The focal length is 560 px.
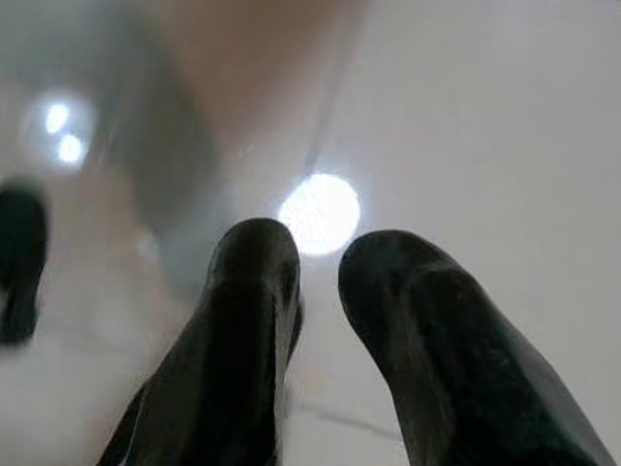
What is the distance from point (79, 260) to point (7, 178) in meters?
0.130

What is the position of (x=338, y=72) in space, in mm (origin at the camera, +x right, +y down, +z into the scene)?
(32, -183, 638)

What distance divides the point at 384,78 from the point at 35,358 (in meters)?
0.520

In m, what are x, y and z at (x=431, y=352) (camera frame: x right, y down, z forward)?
(0.014, 0.014, 0.068)

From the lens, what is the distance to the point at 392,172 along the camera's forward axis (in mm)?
636

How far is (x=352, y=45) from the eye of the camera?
0.638 m

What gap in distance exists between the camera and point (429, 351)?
6.8 cm

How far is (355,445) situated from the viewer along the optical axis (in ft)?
2.053

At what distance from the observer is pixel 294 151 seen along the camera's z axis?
63.6 centimetres

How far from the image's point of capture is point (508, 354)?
65 mm

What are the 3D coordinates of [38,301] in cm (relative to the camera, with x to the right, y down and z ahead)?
(-31.8, 8.0, 63.5)

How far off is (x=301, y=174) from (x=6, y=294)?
365mm

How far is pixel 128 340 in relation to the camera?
0.636 m

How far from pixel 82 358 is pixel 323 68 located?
43.7cm

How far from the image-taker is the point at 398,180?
25.02 inches

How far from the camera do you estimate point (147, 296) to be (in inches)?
24.97

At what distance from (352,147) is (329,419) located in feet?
0.999
